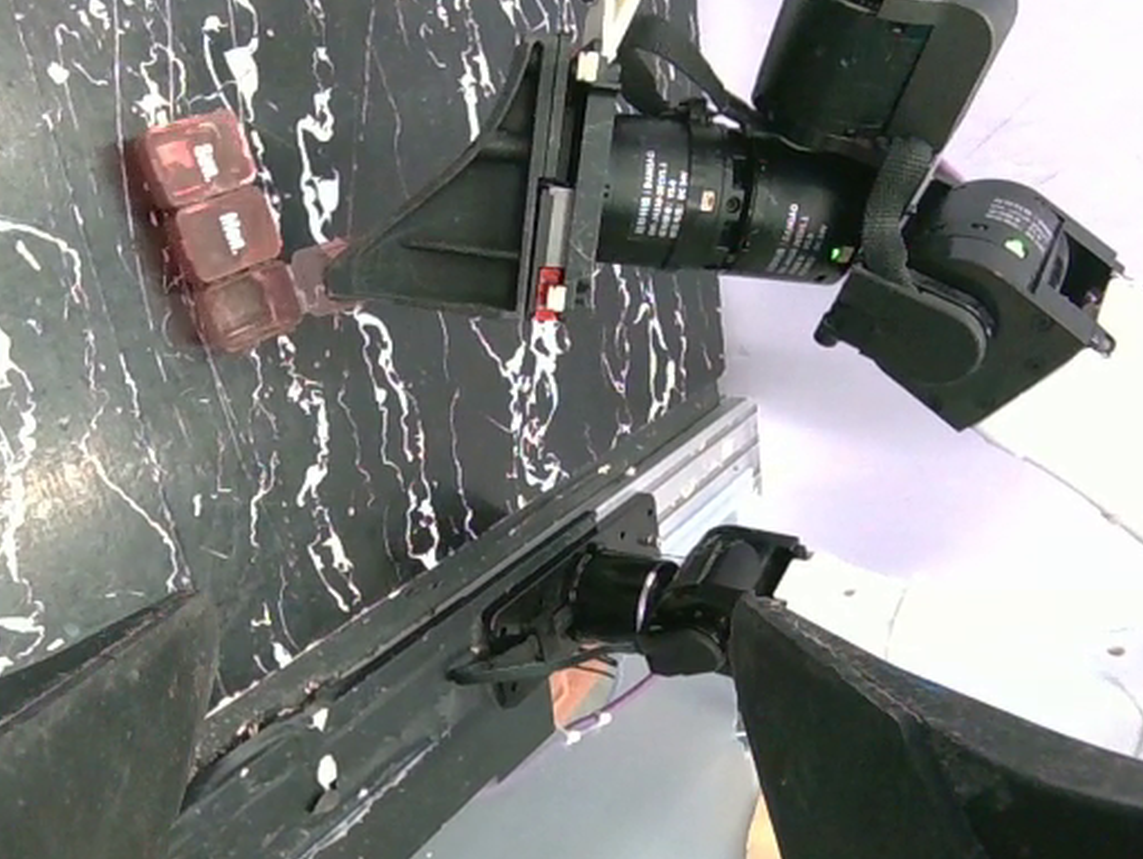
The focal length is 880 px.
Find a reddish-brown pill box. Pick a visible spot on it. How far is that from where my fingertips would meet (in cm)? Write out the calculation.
Where the fingertips would meet: pixel (472, 615), depth ≈ 14.9 cm
Reddish-brown pill box: pixel (193, 158), depth ≈ 32.3 cm
Ahead = object depth − fingertip depth = 32.3 − 14.9 = 17.4 cm
Right of the fingertips ≈ -10.5 cm
Down from the fingertips ≈ -14.8 cm
Distance = √(ahead² + right² + down²) = √(17.4² + (-10.5)² + (-14.8)²) = 25.1 cm
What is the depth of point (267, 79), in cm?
37.1
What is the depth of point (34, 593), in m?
0.320
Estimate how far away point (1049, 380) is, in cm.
30.7
